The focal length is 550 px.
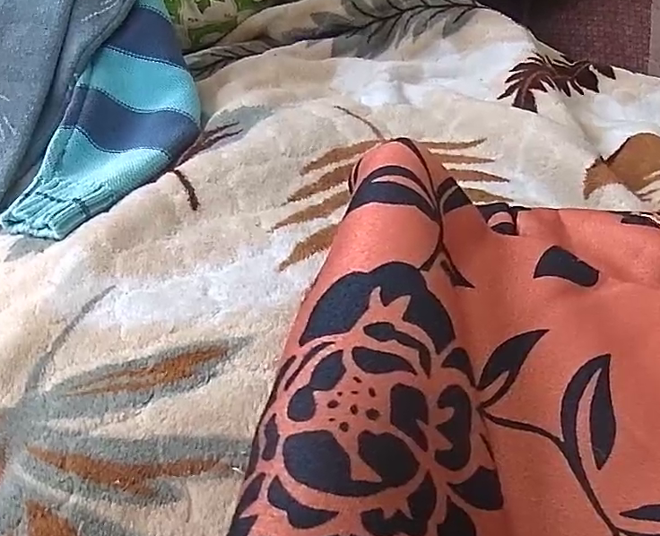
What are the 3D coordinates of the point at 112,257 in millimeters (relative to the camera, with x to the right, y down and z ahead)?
(-89, -8, 215)

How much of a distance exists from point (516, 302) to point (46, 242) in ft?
0.701

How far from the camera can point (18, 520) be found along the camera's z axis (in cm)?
12.4

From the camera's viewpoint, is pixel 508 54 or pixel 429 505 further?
pixel 508 54

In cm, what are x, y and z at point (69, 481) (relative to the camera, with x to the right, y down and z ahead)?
(-7.5, 5.6, 13.4)

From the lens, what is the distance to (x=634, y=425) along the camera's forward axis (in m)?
0.115

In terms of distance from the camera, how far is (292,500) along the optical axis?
8.1cm

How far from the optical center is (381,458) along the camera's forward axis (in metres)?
0.088

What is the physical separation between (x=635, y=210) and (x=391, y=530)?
0.603ft

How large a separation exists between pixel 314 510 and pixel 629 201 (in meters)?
0.193

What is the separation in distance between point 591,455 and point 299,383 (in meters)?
0.070

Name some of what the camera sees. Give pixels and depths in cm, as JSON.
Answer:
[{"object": "striped blue sleeve", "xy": [120, 111], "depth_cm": 31.3}]

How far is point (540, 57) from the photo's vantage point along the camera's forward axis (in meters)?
0.324

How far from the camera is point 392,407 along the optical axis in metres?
0.096

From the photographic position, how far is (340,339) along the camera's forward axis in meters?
0.106

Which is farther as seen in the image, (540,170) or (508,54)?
(508,54)

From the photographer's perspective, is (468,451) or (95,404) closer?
(468,451)

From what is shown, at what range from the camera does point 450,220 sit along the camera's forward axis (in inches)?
6.15
